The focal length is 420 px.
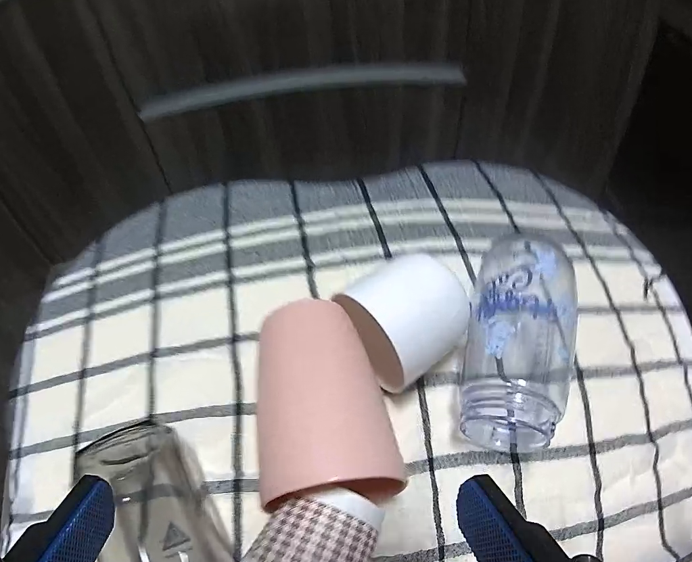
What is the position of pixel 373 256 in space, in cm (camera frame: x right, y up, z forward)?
(2.1, 1.9, 32.3)

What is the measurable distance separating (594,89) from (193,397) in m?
0.928

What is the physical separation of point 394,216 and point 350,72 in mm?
451

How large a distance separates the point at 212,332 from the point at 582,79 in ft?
2.813

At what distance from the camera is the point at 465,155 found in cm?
84.5

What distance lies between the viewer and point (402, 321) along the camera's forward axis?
21.4 centimetres

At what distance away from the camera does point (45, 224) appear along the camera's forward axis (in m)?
0.768

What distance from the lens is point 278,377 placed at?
0.200 m

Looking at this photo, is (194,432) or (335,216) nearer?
(194,432)

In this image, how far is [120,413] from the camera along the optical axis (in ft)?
0.796

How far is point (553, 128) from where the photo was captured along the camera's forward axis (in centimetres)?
79.6

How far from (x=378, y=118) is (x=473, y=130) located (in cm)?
20.3

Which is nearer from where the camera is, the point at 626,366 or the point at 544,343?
the point at 544,343

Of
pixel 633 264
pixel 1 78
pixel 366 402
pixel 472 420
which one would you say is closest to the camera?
pixel 366 402

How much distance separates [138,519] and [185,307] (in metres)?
0.159

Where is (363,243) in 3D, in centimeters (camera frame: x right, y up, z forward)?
(1.4, 3.0, 33.1)

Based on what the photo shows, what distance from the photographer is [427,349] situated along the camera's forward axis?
222 mm

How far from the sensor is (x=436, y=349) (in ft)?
0.745

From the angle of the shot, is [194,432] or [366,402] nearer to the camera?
[366,402]

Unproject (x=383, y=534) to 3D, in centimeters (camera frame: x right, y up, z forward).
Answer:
(2.5, -13.8, 20.0)

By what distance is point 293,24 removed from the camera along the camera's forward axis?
0.583m

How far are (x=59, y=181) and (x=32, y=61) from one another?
28.4 cm

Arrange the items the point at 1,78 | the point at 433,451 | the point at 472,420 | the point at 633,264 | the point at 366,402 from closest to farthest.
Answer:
the point at 366,402 < the point at 472,420 < the point at 433,451 < the point at 633,264 < the point at 1,78
